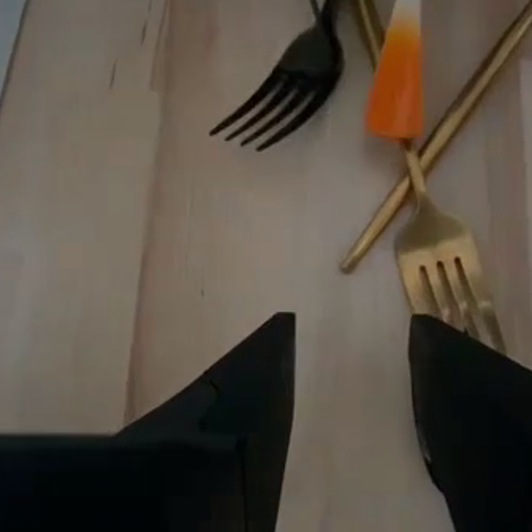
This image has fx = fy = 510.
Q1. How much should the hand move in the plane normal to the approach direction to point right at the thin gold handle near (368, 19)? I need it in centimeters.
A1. 1.1 cm to the right and 7.3 cm up

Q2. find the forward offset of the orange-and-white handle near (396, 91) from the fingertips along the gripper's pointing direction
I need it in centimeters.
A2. about 8.8 cm

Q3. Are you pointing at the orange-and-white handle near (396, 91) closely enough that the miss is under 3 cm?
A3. no

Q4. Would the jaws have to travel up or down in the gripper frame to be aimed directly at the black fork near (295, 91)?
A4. up

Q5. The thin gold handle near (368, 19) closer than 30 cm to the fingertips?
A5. yes

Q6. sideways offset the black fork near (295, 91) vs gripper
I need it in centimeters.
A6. 1.8 cm to the left

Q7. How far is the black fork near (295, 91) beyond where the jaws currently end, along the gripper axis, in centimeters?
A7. about 10.9 cm

